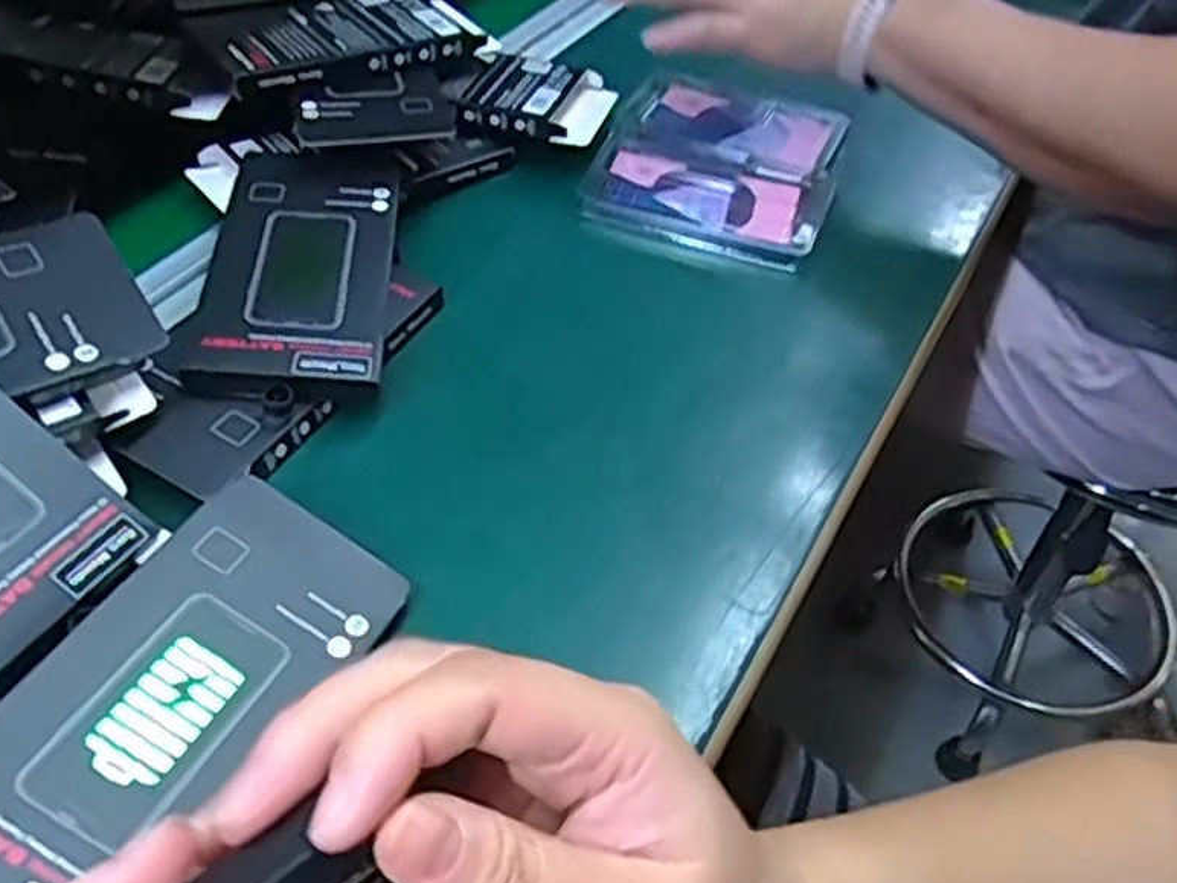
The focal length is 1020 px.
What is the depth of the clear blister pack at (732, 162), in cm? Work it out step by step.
Edge pixels: (600, 147), (833, 200)
Real size ≈ 13.5 cm
Size in the image = √((833 − 600)² + (200 − 147)²) = 239 px
Depth = focal length × real size ÷ size in the image = 1020 × 13.5 ÷ 239 = 57.6 cm
